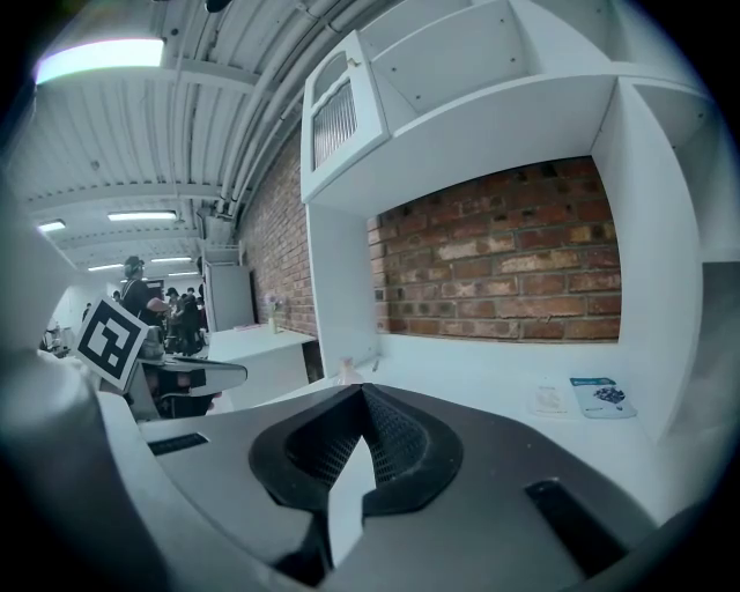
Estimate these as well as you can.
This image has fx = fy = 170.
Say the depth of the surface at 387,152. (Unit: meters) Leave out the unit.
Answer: 0.28
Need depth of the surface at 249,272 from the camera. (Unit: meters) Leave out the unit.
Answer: 2.05
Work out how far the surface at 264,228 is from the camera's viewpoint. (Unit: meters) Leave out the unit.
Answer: 1.65
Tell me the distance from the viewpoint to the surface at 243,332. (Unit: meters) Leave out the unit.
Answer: 1.36
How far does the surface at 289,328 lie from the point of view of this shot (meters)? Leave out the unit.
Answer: 1.37
